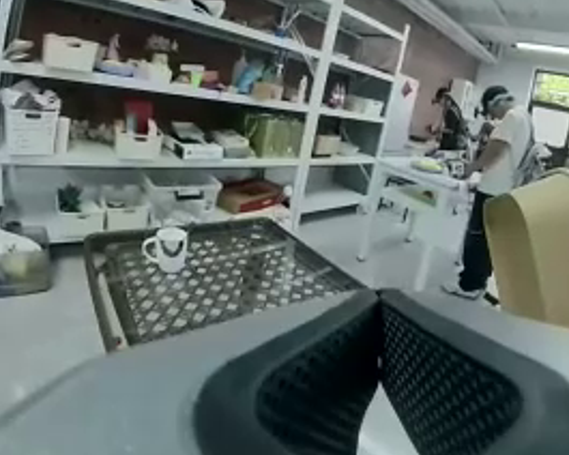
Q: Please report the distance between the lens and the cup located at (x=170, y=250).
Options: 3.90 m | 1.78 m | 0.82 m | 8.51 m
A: 0.82 m
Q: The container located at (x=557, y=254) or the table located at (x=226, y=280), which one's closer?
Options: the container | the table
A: the container
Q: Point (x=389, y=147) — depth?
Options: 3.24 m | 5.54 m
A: 3.24 m
